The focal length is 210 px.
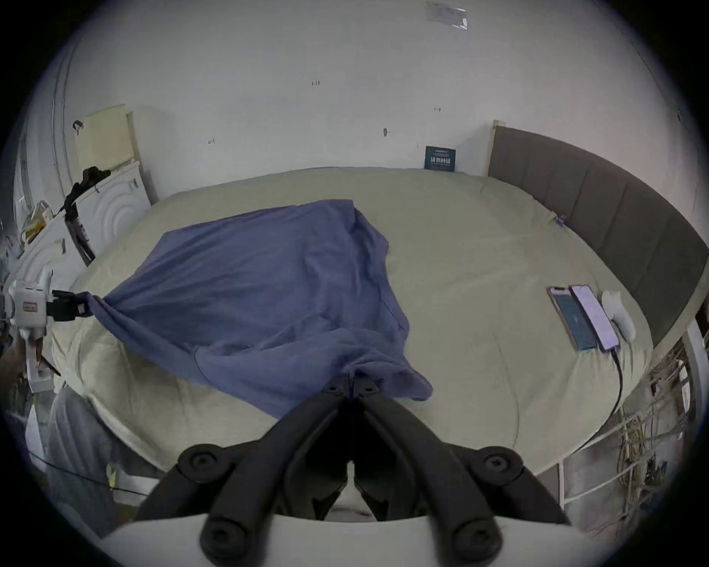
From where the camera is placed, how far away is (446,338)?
9.55 inches

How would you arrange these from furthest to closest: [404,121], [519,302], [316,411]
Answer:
[404,121], [519,302], [316,411]

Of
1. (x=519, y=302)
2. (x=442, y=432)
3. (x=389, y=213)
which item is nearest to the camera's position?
(x=442, y=432)

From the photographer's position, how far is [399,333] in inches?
8.98

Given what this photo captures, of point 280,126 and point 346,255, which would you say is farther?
point 280,126

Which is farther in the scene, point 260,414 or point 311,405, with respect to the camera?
point 260,414

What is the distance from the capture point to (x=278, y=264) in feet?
0.947

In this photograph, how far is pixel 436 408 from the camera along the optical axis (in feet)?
0.601

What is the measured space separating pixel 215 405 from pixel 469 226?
560 millimetres

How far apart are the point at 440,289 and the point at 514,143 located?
926 millimetres

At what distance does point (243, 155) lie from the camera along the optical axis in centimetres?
92.9

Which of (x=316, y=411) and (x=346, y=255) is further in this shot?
(x=346, y=255)

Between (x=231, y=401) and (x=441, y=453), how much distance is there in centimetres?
21.4

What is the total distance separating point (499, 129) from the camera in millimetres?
710

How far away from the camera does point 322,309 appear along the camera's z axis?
23.9cm

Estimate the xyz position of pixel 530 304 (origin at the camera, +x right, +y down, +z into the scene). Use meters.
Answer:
(0.291, 0.035, 0.269)

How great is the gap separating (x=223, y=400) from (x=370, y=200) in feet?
1.803

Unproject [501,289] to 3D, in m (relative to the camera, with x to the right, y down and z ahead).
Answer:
(0.242, 0.009, 0.297)

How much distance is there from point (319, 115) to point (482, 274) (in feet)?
3.393

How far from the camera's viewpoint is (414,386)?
157mm

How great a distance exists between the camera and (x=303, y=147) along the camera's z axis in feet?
3.053

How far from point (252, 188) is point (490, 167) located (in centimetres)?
116.1

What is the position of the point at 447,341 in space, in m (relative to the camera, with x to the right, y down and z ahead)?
(0.114, 0.072, 0.239)
